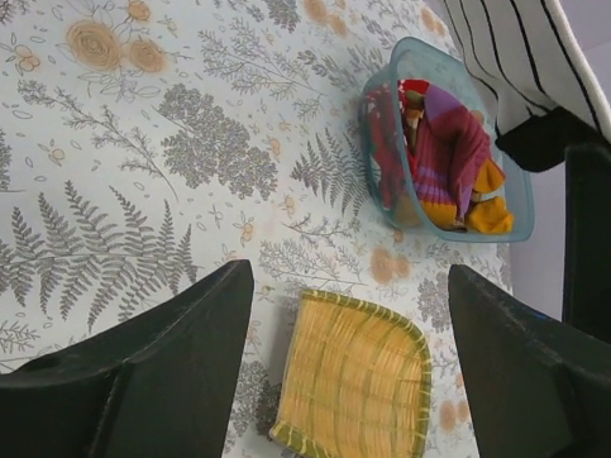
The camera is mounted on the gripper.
If we only count the gripper's forward direction, how far is the woven tray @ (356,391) from the fingertips? In meters, please. Round it. Answer in JSON. -> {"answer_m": 0.10}
